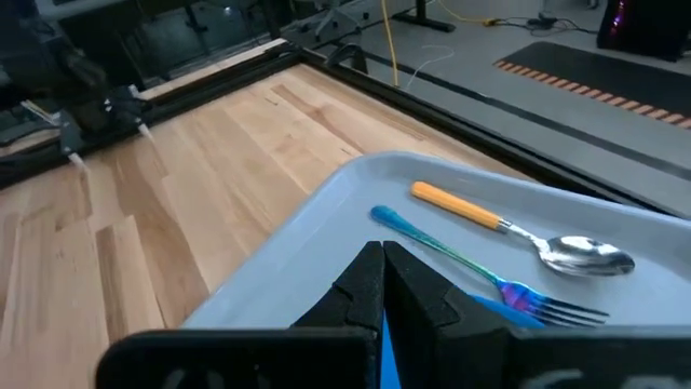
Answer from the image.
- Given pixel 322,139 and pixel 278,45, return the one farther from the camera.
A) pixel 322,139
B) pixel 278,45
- B
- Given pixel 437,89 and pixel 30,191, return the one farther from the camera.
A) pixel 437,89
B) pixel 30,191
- A
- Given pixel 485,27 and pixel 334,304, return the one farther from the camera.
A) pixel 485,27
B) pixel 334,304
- A
